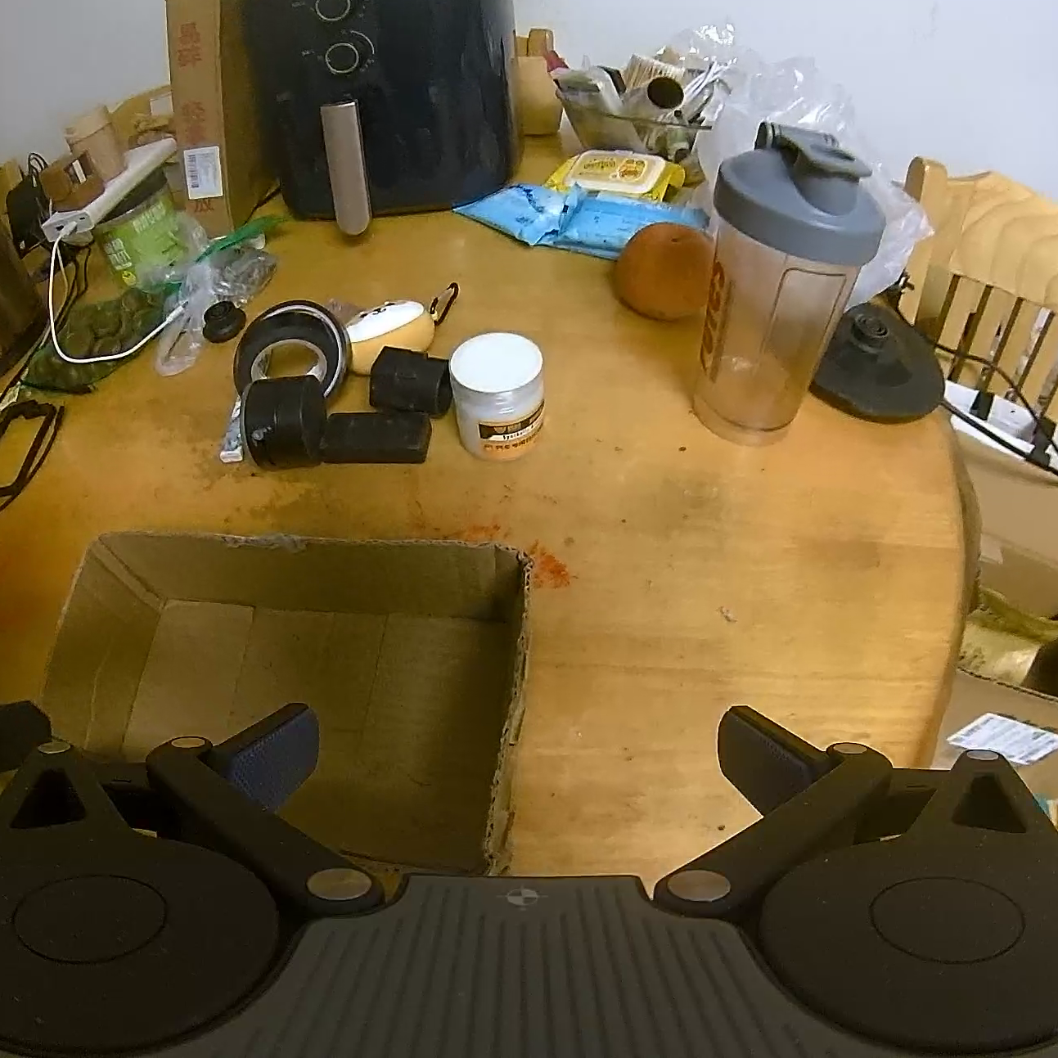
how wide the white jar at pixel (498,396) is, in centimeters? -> 5.2 centimeters
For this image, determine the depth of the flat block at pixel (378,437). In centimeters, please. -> 37.5 centimeters
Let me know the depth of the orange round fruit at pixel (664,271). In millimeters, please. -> 405 millimeters
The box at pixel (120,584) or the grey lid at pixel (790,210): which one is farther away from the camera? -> the box
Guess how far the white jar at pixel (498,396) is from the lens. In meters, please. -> 0.331 meters
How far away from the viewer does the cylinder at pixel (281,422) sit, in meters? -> 0.338 meters
